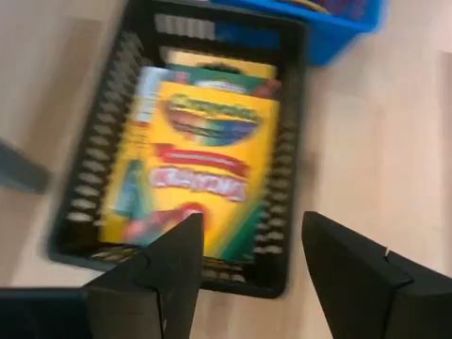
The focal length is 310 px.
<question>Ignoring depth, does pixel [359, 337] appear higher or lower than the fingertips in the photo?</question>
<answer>lower</answer>
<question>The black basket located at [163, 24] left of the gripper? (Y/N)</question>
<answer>Y</answer>
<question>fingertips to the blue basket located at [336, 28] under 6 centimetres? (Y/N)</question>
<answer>N</answer>
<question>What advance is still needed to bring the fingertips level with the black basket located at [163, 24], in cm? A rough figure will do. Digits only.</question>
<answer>11</answer>
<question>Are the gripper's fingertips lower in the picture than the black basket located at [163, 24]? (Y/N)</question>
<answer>Y</answer>
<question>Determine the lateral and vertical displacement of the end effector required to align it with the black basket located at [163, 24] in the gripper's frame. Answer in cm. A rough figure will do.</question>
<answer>left 5 / up 8</answer>
